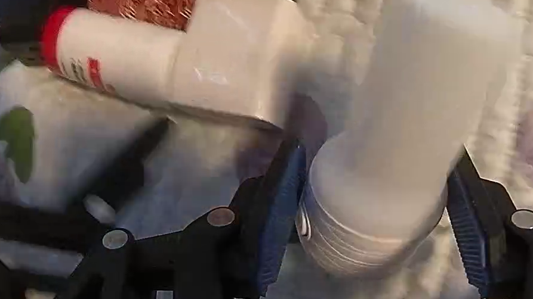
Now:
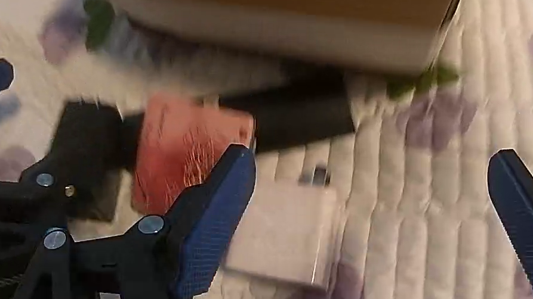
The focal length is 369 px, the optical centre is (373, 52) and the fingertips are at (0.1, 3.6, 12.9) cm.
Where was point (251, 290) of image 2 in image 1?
[201, 130]
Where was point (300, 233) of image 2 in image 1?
[248, 53]
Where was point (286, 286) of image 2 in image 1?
[233, 122]
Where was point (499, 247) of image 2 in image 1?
[498, 90]
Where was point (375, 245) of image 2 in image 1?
[346, 75]
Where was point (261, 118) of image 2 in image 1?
out of view
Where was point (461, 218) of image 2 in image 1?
[453, 41]
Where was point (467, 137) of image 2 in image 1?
out of view
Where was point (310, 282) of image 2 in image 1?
[255, 115]
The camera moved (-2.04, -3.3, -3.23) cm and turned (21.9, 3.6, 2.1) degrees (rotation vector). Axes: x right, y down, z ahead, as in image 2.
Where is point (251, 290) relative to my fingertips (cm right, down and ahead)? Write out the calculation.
Match in image 1: (201, 130)
Lens distortion: too large to triangulate
Depth ≈ 15.1 cm
Right of the camera ≈ -6.2 cm
Down from the camera ≈ 12.1 cm
Offset = (right, down, depth) - fingertips = (-6.2, 12.1, 15.1) - (0.1, 3.6, 12.9) = (-6.3, 8.5, 2.2) cm
Would the fingertips close on that exact spot? no
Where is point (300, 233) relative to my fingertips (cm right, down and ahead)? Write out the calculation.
Match in image 1: (248, 53)
Lens distortion: large, but it has little effect on this depth
Without the rotation = (248, 53) rotated by (-21.9, -3.6, -2.1) degrees = (213, 209)
Shift in x = 213 - 300 = -87 px
Pixels from centre = 213 - 373 = -160 px
Depth = (focal length · move right - pixels from centre · move ahead) / shift = (369 · (-2.04) - (-160) · (-3.23)) / (-87) = (-752.76 - 516.8) / (-87) = -1269.56 / (-87) = 14.6 cm
Right of the camera ≈ -3.2 cm
Down from the camera ≈ 7.9 cm
Offset = (right, down, depth) - fingertips = (-3.2, 7.9, 14.6) - (0.1, 3.6, 12.9) = (-3.3, 4.3, 1.7) cm
Would the fingertips close on that exact spot? no
